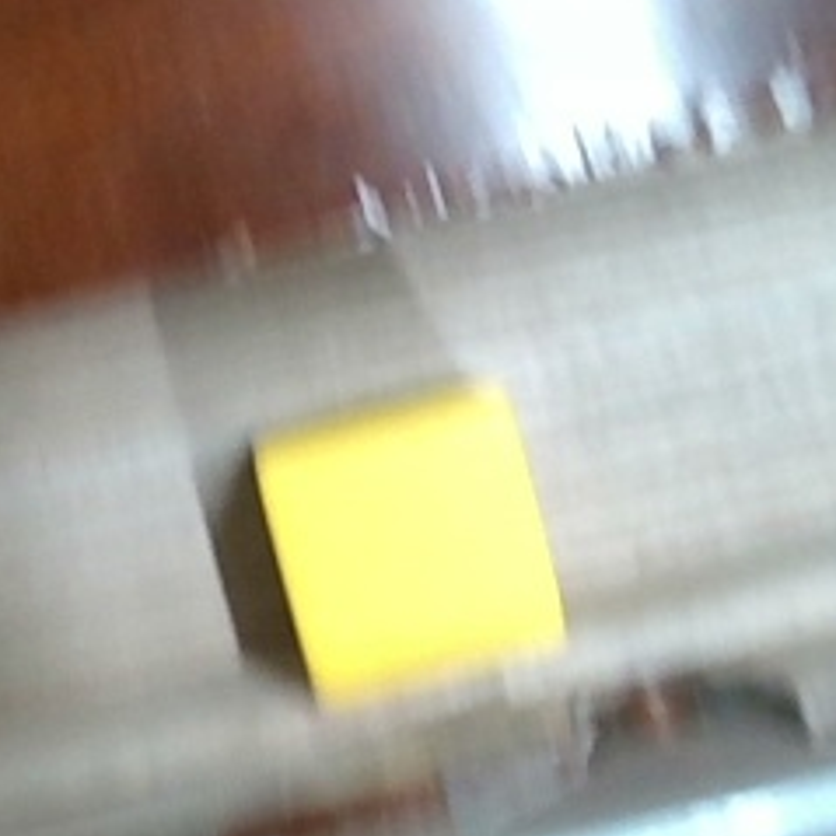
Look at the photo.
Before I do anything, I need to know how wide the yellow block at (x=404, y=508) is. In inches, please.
1.9
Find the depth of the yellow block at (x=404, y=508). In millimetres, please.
251
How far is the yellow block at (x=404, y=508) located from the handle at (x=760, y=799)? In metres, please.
0.102
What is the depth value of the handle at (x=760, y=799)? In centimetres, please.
27.8
